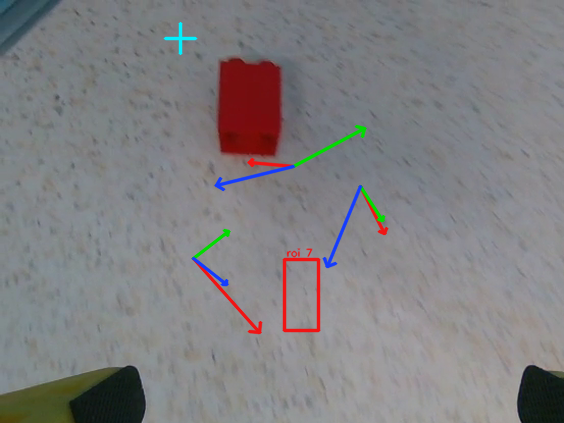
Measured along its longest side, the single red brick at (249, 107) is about 4.7 centimeters.
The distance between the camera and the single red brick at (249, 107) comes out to 19.9 centimeters.
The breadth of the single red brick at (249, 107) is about 3.1 centimeters.
